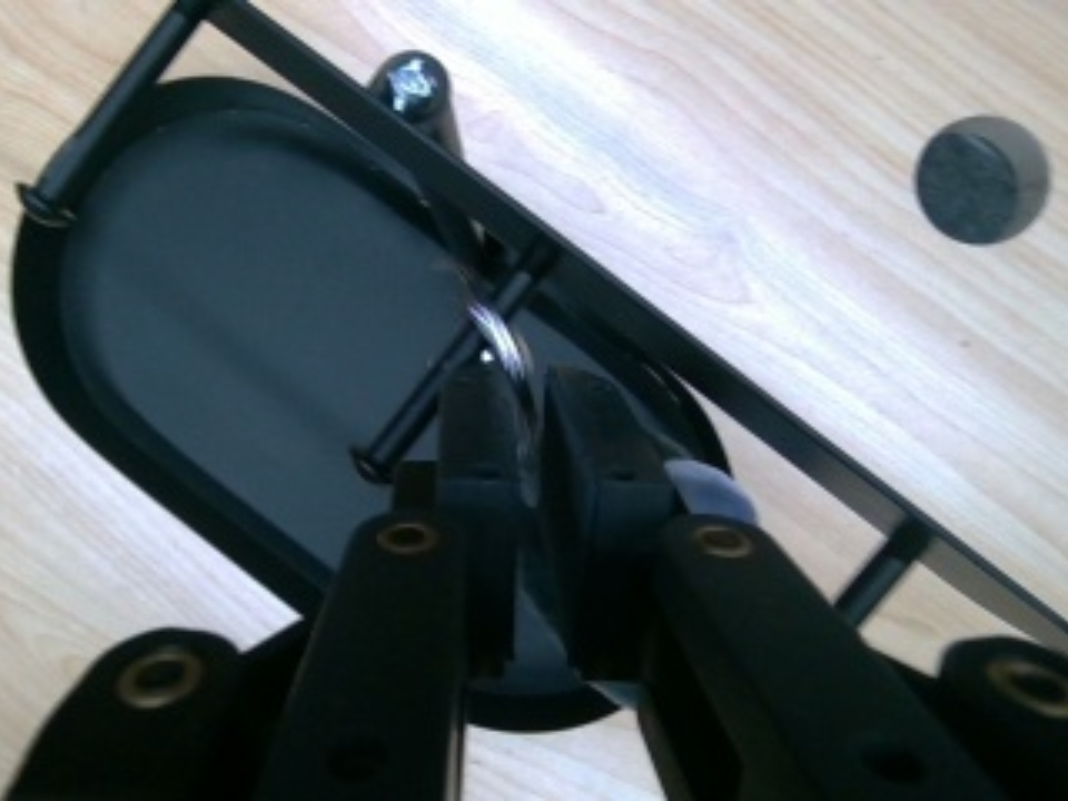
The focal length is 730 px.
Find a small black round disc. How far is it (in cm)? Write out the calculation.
Pixel: (982, 181)
Edges: (916, 181), (1049, 181)
Size in pixels = 1049 - 916 = 133 px
Physical size ≈ 5.0 cm
Depth = focal length × physical size / size in pixels = 730 × 5.0 / 133 = 27.4 cm
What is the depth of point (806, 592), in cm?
6.4
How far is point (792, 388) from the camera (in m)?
0.28
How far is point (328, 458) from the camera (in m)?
0.29
